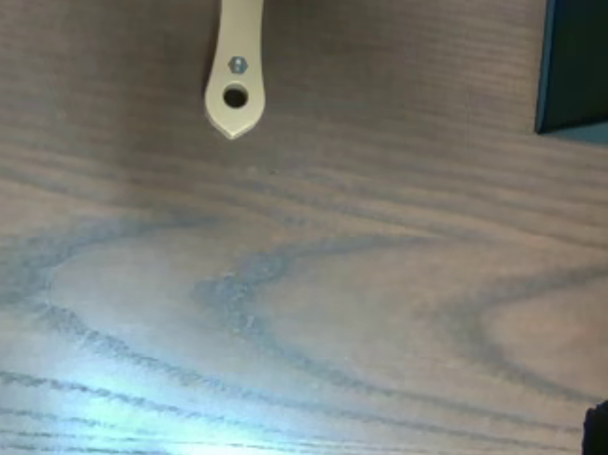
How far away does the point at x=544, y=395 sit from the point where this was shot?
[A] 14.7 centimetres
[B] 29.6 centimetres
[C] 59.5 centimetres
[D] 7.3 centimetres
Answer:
B
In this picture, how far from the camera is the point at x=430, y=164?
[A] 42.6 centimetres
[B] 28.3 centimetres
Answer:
B
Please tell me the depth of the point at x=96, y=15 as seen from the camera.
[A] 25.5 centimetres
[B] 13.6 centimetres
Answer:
A
